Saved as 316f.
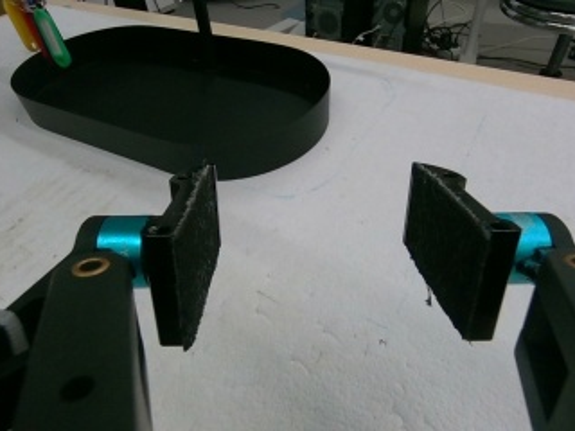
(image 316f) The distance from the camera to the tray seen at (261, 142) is 24.8 centimeters.
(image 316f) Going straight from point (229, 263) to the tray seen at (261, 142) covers 8.2 centimeters.
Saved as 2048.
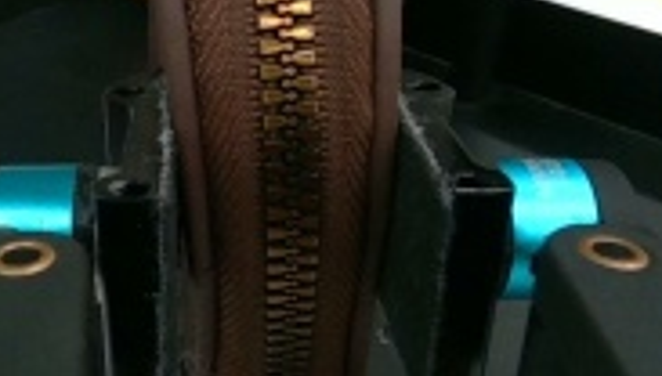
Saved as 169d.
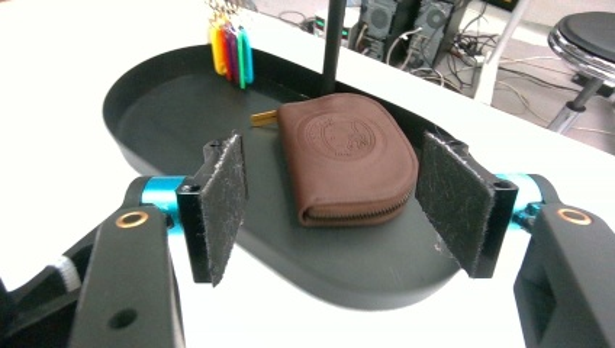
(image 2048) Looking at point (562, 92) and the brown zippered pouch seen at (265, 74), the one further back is point (562, 92).
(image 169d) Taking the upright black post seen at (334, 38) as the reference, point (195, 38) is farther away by 14.2 centimeters.
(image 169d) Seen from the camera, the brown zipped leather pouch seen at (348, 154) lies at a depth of 21.3 centimeters.
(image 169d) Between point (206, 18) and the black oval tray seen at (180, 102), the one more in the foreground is the black oval tray seen at (180, 102).
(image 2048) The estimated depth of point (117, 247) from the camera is 8.1 centimeters.
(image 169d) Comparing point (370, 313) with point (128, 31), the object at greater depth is point (128, 31).
